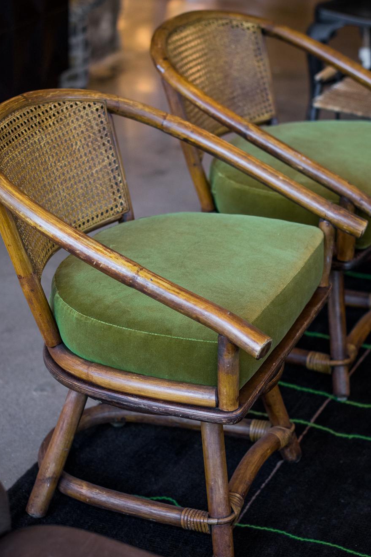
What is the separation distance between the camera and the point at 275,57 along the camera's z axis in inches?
190

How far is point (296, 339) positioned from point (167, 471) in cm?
44

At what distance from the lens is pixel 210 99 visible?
59.6 inches

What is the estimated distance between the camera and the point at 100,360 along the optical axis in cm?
117

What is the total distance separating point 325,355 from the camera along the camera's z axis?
173 cm

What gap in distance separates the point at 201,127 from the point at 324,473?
0.78 metres

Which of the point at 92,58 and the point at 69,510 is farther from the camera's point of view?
the point at 92,58

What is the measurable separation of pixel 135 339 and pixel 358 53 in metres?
4.27

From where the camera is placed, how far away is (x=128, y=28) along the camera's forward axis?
5582mm

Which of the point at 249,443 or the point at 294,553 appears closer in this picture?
the point at 294,553

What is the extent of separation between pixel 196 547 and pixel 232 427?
280 mm

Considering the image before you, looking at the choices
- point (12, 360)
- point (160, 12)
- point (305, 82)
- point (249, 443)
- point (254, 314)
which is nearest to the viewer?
point (254, 314)

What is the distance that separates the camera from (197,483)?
1.46m

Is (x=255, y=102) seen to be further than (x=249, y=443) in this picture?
Yes

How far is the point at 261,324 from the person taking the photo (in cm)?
112

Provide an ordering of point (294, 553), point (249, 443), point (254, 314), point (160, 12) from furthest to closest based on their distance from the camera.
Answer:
point (160, 12), point (249, 443), point (294, 553), point (254, 314)

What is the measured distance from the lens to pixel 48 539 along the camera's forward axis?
79 cm

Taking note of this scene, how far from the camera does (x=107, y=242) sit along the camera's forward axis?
4.44 feet

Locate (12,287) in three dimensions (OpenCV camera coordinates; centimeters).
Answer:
(-52, 3, 221)

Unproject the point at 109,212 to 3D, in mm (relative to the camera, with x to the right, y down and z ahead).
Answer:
(-150, -129, 1463)

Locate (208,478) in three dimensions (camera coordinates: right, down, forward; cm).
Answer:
(4, 33, 123)

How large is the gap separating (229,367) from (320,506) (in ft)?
1.71

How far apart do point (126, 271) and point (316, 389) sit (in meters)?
0.88
